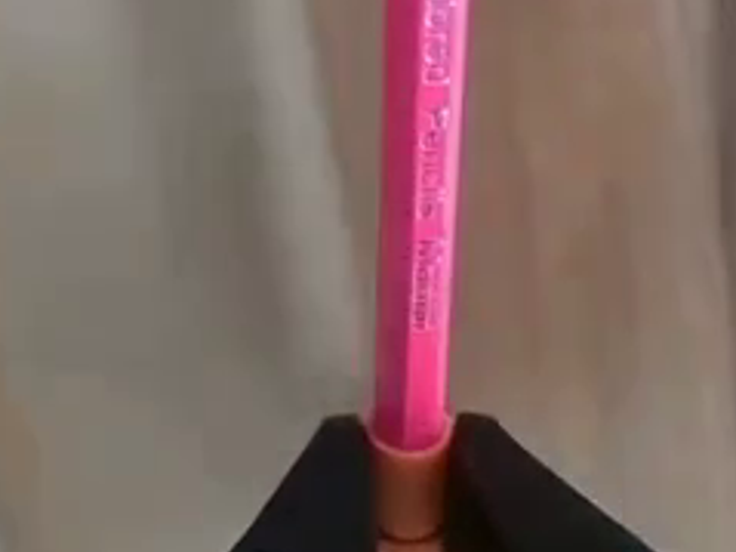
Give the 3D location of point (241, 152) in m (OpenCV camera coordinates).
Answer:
(-0.014, -0.013, 0.108)

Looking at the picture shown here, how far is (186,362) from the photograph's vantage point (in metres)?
0.117

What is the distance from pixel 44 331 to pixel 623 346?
6.7cm

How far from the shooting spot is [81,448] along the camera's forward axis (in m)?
0.121

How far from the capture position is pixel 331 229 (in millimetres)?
111

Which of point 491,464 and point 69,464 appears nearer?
point 491,464

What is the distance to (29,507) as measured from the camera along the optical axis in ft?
0.406

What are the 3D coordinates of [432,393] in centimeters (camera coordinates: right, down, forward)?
(0.6, 1.1, 9.4)

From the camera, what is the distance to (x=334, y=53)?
0.105 m

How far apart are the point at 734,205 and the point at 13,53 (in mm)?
79

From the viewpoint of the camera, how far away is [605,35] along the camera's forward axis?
0.338 ft

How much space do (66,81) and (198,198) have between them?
1.9 cm

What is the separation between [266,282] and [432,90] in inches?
1.47

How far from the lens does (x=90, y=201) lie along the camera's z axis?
11.1cm

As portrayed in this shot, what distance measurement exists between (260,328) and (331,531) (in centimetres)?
4.1

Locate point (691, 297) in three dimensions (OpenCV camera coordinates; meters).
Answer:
(0.035, 0.002, 0.111)

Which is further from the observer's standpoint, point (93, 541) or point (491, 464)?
point (93, 541)

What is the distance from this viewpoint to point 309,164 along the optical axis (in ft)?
0.356

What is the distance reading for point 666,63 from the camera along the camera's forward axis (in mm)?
104

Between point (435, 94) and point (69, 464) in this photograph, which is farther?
point (69, 464)
